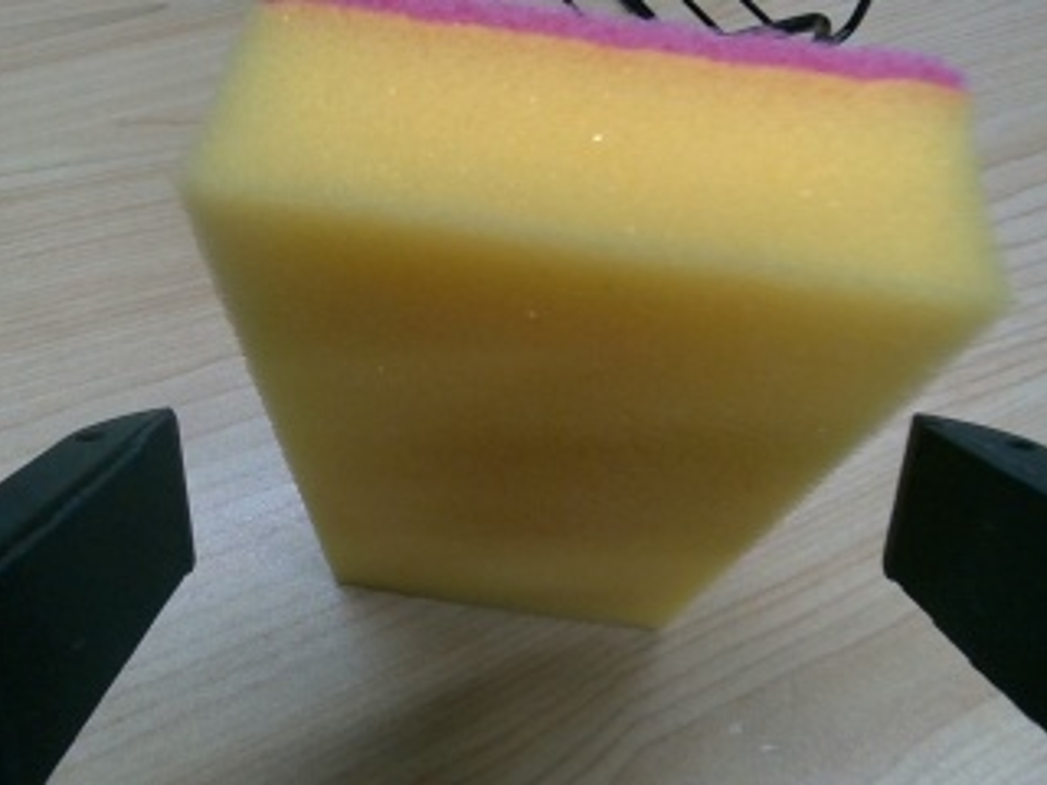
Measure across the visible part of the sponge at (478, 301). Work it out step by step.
Real span ≈ 6.7 cm
Edges: (214, 268), (947, 361)
Span in the image = √((947 - 214)² + (361 - 268)²) = 739 px
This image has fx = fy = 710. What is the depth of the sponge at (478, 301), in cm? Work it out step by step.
Distance from the camera = focal length × real span / span in the image = 710 × 6.7 / 739 = 6.4 cm
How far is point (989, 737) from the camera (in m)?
0.140
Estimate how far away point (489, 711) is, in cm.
13.9
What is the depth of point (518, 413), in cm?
8.1
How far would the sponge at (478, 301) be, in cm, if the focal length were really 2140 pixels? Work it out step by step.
Distance from the camera = focal length × real span / span in the image = 2140 × 6.7 / 739 = 19.4 cm
